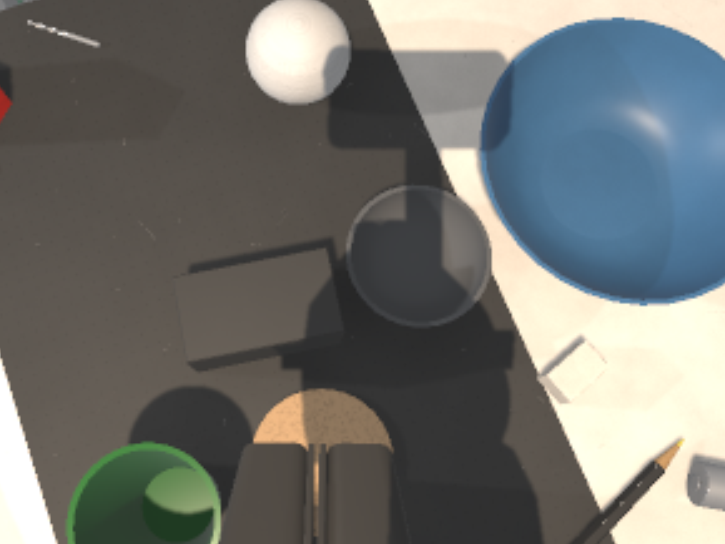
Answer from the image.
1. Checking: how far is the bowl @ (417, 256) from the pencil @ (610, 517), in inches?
7.6
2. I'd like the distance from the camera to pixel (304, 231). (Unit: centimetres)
49.6
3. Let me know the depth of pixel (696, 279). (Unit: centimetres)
46.9
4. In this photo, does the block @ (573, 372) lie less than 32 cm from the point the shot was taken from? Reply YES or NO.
NO
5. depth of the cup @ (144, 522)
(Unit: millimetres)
441
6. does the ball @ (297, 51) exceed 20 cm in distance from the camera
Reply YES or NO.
YES
